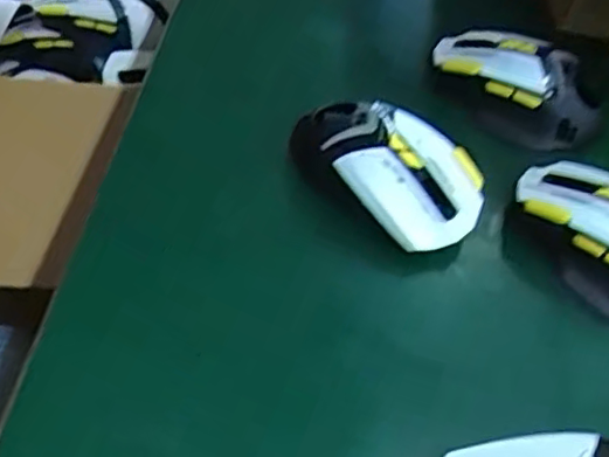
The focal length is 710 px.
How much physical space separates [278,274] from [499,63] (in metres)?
0.192

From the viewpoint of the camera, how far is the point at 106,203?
39.7 centimetres

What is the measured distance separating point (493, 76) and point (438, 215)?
0.111 meters

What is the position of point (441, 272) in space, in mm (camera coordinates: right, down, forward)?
(74, 24, 383)

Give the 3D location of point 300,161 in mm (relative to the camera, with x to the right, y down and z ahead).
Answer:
(-2, -38, 406)

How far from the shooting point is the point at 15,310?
52.5 centimetres

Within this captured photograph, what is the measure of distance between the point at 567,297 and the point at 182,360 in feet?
0.668

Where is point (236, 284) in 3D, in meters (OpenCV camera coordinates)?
(-0.036, 0.030, 0.378)

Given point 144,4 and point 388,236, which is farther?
point 144,4

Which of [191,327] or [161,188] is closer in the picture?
[191,327]

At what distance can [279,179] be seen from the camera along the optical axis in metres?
0.398

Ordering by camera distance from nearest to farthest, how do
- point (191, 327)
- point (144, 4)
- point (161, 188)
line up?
1. point (191, 327)
2. point (161, 188)
3. point (144, 4)

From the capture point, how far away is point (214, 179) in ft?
1.330

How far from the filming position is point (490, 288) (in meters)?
0.380

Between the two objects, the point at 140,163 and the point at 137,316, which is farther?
the point at 140,163

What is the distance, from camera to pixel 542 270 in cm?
38.0

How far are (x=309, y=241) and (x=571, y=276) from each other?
0.142 meters

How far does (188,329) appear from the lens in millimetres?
367

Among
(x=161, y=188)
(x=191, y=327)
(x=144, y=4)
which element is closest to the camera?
(x=191, y=327)

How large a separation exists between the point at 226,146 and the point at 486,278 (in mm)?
163

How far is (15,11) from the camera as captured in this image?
2.204 ft

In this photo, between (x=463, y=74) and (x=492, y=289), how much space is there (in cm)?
14.4

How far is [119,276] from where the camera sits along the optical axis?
0.382 m
